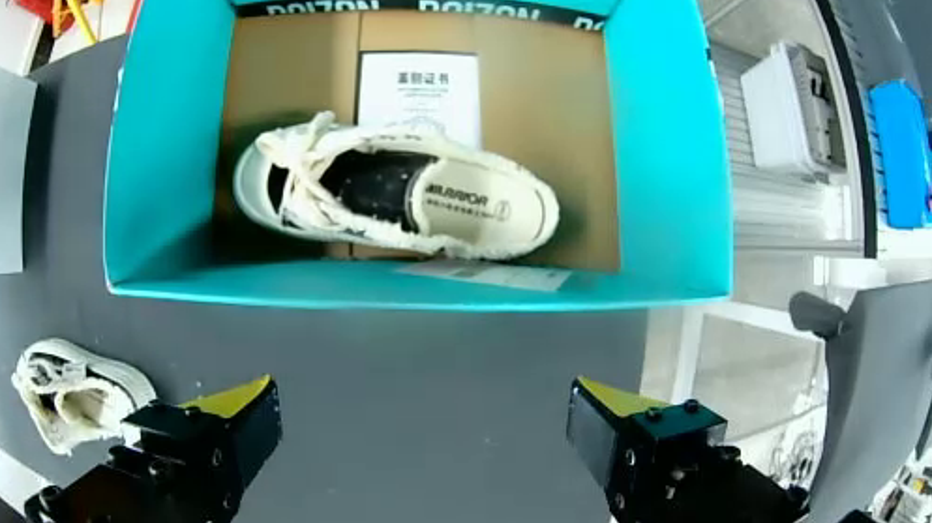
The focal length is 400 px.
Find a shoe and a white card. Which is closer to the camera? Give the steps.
Shoe: pixel (394, 186), depth ≈ 26.6 cm
White card: pixel (419, 89), depth ≈ 34.5 cm
Comparison: 26.6 < 34.5
Closer: shoe
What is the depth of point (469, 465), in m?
0.351
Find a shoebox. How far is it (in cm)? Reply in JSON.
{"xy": [569, 0], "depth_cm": 30.2}
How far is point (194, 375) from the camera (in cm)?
34.9
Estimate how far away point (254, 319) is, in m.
0.349
